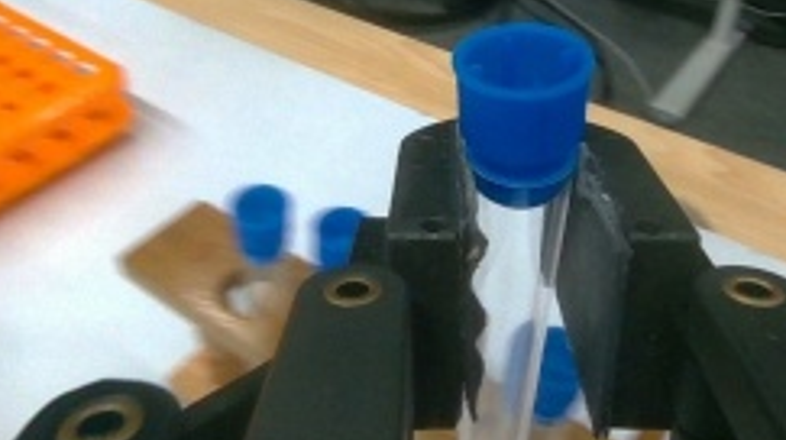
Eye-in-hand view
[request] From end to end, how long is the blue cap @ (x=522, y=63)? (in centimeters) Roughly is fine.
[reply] 2 centimeters end to end.
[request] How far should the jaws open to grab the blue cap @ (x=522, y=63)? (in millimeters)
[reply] 12 millimeters, roughly.
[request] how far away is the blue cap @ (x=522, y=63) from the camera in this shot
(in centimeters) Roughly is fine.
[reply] About 7 centimeters.
